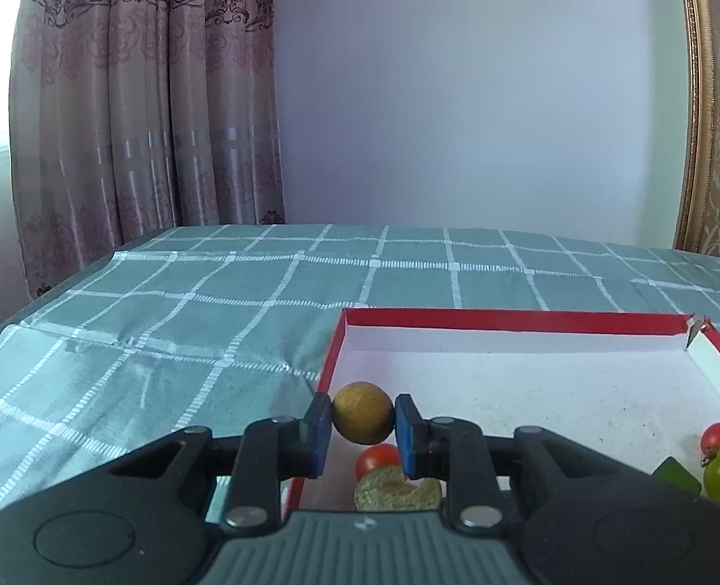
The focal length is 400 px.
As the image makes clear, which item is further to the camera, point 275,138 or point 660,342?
point 275,138

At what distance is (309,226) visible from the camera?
625 millimetres

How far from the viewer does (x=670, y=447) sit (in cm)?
18.4

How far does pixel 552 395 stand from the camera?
0.241 m

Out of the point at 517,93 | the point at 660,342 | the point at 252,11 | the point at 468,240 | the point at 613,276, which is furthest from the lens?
the point at 252,11

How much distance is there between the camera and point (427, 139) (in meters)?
1.071

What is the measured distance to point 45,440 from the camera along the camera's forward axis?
0.193 m

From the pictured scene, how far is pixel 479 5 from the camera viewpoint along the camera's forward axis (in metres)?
0.856

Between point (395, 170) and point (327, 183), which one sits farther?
point (327, 183)

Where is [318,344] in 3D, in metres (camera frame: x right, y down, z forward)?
(-0.032, 0.040, 0.310)

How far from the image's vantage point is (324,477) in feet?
0.627

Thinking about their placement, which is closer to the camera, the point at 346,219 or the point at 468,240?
the point at 468,240

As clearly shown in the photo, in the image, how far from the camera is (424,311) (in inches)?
11.49

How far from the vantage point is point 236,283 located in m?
0.422

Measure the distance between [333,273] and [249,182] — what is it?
0.868 meters

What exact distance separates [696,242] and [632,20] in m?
0.619

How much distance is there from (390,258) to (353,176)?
0.785 meters

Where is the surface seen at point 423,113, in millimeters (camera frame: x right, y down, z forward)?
(176, -507, 1045)

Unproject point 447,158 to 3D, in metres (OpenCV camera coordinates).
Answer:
(0.245, -0.381, 1.071)

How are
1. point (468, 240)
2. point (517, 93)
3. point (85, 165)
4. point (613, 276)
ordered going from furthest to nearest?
point (517, 93) > point (85, 165) > point (468, 240) > point (613, 276)

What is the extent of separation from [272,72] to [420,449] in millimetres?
1329

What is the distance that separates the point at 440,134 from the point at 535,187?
0.302 meters

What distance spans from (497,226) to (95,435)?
1080 mm
